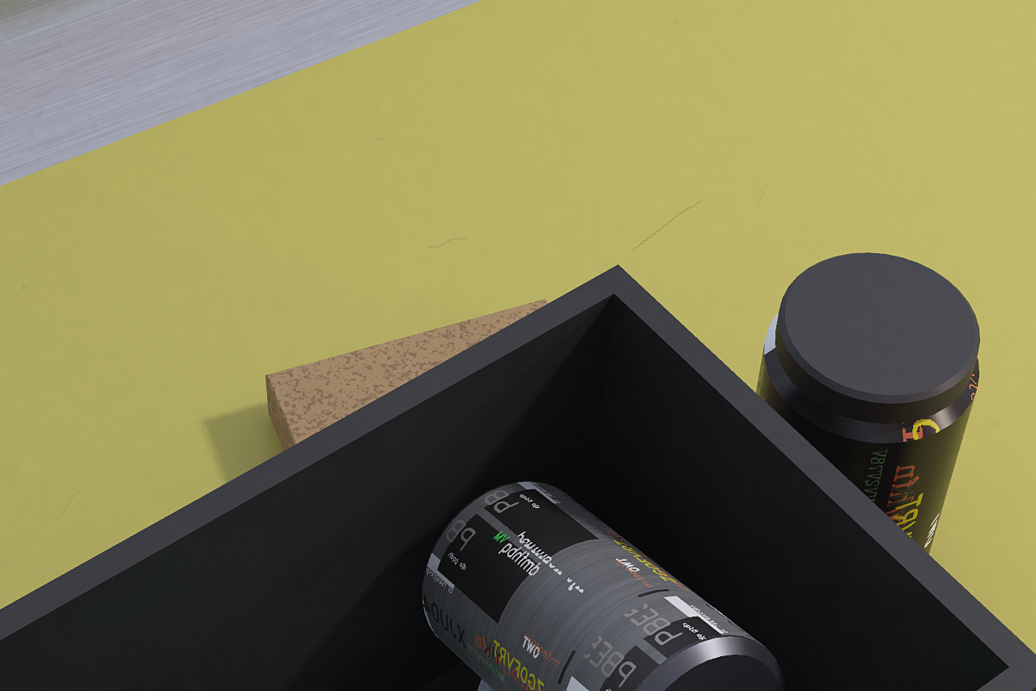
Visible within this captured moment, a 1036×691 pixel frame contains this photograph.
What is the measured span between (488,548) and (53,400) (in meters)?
0.266

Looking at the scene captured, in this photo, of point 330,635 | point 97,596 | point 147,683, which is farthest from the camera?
point 330,635

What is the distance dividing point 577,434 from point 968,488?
0.667ft

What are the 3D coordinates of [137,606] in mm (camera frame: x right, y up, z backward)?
(-115, -79, -685)

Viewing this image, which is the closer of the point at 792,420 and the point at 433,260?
the point at 792,420

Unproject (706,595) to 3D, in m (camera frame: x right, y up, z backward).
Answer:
(0.066, -0.088, -0.794)

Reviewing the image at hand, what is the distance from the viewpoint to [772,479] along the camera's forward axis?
28.29 inches

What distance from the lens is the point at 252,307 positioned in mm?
965

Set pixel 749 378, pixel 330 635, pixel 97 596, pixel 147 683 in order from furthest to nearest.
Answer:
pixel 749 378 → pixel 330 635 → pixel 147 683 → pixel 97 596

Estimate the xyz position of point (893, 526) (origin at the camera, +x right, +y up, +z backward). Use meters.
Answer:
(0.114, -0.055, -0.688)

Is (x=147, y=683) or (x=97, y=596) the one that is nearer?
(x=97, y=596)

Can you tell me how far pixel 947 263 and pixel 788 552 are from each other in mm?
301

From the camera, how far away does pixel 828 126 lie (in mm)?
1050

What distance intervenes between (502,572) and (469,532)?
0.082 ft

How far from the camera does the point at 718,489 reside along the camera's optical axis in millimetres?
751

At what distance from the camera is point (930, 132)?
3.446ft

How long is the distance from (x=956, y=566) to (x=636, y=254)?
0.669ft

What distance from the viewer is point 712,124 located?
3.442ft

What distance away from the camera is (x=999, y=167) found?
1037mm

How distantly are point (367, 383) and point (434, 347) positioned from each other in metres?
0.033

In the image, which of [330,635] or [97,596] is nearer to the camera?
[97,596]

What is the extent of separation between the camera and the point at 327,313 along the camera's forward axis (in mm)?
964

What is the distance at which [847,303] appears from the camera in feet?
2.628
